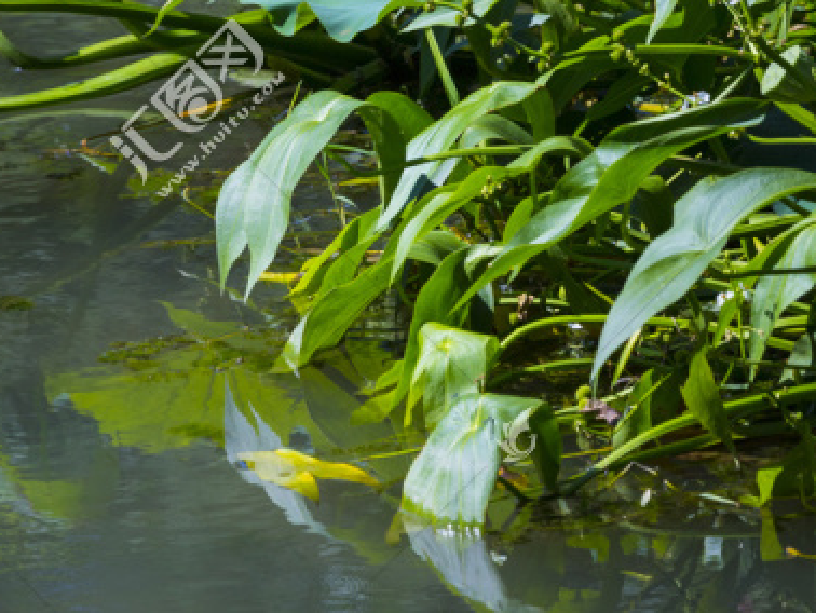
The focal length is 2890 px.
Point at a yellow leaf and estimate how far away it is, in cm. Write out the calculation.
Pixel: (301, 471)
Opposite edges: (238, 456), (376, 482)
Size in the image = sqrt((376 - 238)**2 + (482 - 456)**2) = 140 px
Actual size ~ 12.0 cm
Distance from the camera = focal length * actual size / size in the image = 2890 * 12.0 / 140 = 247.7 cm
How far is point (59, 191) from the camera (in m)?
2.97
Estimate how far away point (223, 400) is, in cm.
258.2
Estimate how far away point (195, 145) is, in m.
3.03
